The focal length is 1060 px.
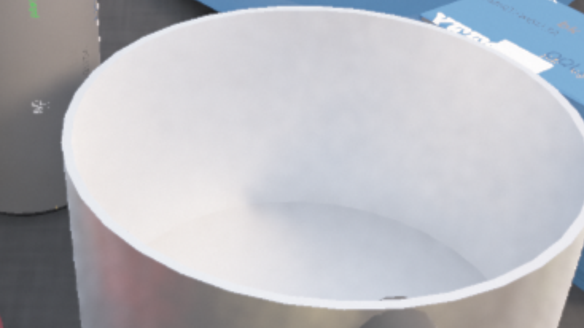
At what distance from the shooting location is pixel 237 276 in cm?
41.8

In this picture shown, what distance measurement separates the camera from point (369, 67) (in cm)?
42.1

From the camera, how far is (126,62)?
37.6 centimetres

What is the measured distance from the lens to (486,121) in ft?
1.322

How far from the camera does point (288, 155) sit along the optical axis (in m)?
0.446
